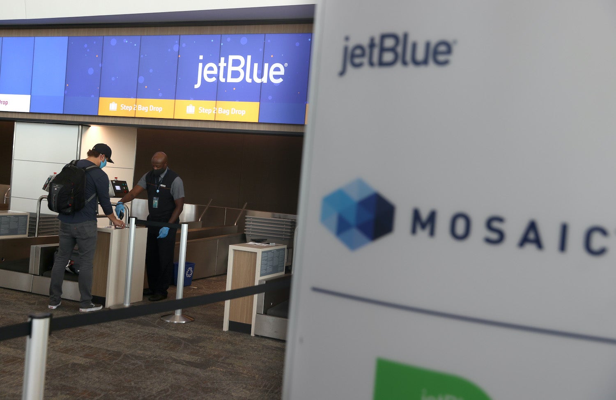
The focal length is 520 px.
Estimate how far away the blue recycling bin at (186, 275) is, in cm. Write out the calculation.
Edge pixels: (186, 261), (186, 286)
Actual size: about 32.7 cm
Size in the image = 286 - 261 = 25 px
Depth = focal length * actual size / size in the image = 520 * 32.7 / 25 = 680.2 cm
